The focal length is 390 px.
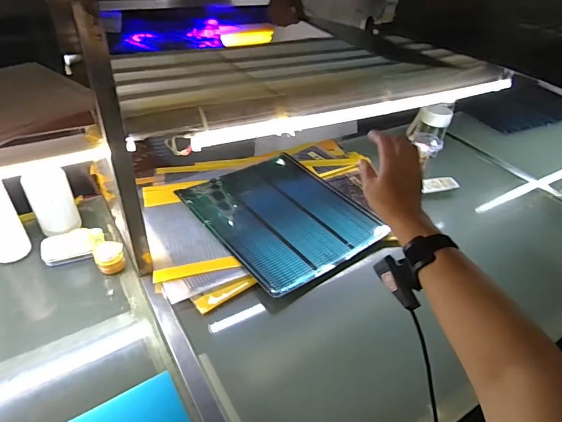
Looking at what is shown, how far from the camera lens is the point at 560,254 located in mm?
1061

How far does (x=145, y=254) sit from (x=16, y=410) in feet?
0.99

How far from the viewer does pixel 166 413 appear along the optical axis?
0.56 metres

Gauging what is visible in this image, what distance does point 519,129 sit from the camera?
4.962 ft

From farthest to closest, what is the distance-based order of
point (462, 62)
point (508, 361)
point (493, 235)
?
point (493, 235) > point (462, 62) > point (508, 361)

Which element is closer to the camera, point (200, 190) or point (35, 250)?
point (35, 250)

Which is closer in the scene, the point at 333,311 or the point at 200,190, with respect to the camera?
the point at 333,311

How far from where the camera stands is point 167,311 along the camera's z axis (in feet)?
2.28

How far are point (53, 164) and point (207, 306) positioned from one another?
39.7cm

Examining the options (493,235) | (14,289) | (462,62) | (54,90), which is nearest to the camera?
(54,90)

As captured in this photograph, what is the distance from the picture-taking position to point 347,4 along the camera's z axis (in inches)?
46.55

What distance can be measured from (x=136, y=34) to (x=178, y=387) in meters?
2.25

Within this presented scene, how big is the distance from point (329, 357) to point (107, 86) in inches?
25.10

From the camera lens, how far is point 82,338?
25.43 inches

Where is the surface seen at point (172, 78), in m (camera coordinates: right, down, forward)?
(-0.191, -0.234, 0.699)

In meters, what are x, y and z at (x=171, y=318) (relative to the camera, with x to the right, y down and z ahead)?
(-0.194, 0.191, 0.685)

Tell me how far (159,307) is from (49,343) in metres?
0.18

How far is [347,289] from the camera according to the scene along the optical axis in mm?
804

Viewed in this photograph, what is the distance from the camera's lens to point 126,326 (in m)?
0.67

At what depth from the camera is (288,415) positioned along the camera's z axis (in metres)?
0.78

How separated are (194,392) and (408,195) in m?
0.43

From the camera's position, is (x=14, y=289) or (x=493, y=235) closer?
(x=14, y=289)

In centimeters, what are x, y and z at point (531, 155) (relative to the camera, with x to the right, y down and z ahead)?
(98.3, -21.6, 150.9)
